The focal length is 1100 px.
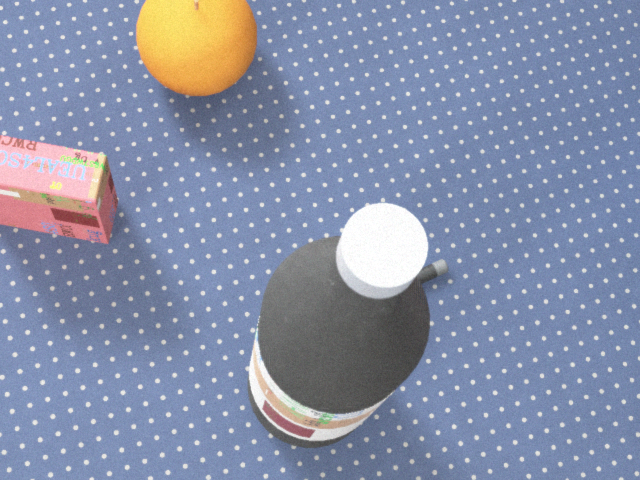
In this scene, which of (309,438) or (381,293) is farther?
(309,438)

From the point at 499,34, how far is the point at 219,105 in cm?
19.7

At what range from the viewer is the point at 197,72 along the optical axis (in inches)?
26.15

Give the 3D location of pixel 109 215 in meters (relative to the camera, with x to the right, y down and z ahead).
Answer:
(-0.127, -0.015, 0.664)

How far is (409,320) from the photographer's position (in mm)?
461

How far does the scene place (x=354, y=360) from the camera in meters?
0.455

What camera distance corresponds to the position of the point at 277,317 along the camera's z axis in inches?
18.62

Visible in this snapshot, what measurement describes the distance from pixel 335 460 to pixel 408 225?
0.306 meters

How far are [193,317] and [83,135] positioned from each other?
0.451 feet

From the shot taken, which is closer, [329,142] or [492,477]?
[492,477]

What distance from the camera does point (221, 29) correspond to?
2.160 ft

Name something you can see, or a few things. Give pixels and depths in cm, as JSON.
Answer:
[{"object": "bottle", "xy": [340, 328], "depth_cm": 44.0}]

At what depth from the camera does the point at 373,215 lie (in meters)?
0.384

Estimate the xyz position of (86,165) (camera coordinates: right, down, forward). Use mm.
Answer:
(-129, -41, 609)

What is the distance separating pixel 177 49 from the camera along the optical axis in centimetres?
65.7

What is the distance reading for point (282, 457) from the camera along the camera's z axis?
2.147 ft

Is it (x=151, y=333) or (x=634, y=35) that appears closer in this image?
(x=151, y=333)

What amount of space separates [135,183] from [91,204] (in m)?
0.088
